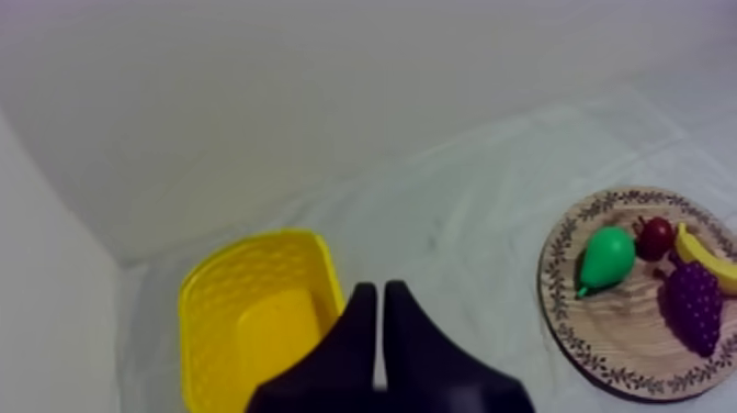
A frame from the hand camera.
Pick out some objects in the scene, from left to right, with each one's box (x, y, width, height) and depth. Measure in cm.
1. yellow plastic basket: [179, 230, 165, 183]; 57.7 cm
2. round wooden plate: [538, 187, 199, 215]; 42.8 cm
3. green toy pear: [577, 226, 59, 72]; 44.6 cm
4. red toy apple: [635, 216, 41, 45]; 46.0 cm
5. purple toy grapes: [666, 261, 57, 96]; 38.3 cm
6. yellow toy banana: [674, 223, 63, 72]; 44.0 cm

